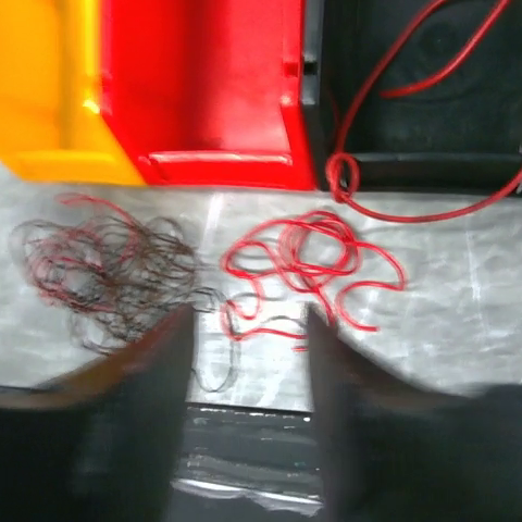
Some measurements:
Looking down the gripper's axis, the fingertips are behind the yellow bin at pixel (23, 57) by 24 centimetres.
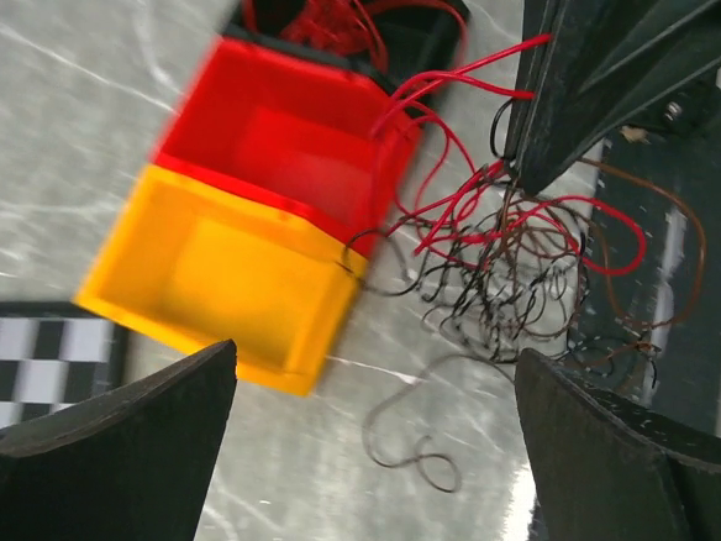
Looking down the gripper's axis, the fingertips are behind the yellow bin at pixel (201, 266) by 22 centimetres.
